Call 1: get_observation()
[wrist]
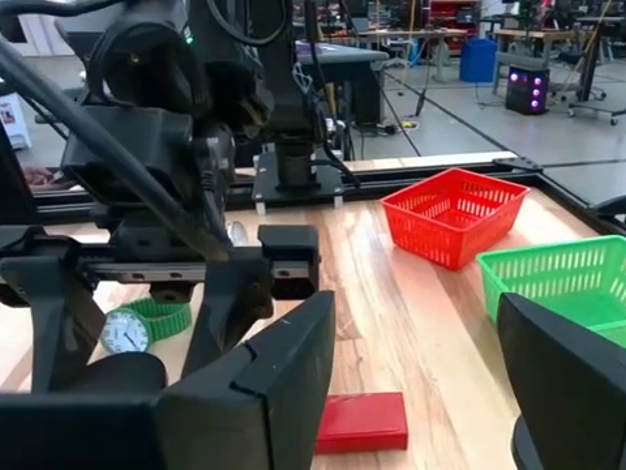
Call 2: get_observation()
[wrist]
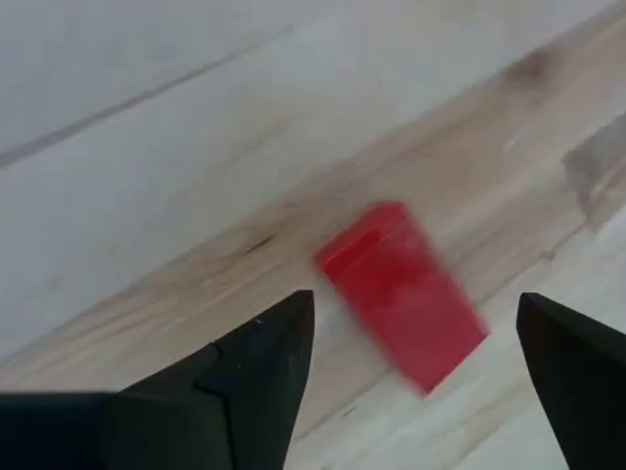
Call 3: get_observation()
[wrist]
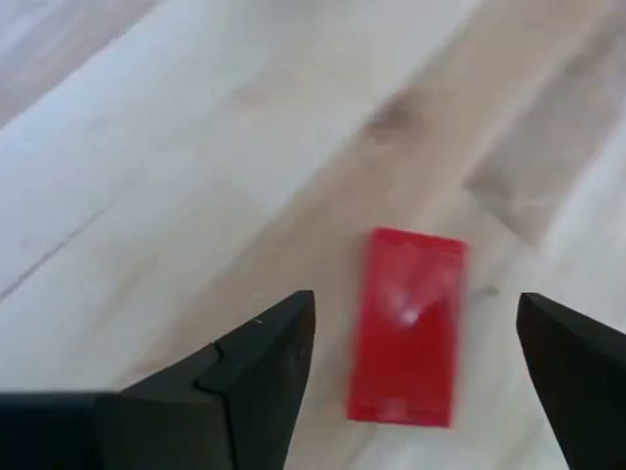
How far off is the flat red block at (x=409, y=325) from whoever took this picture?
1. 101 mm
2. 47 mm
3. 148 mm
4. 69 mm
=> 3. 148 mm
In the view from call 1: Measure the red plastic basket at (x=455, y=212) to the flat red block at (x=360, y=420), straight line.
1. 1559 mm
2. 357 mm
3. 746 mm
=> 2. 357 mm
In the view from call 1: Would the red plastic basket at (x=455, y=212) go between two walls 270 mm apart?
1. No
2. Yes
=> 2. Yes
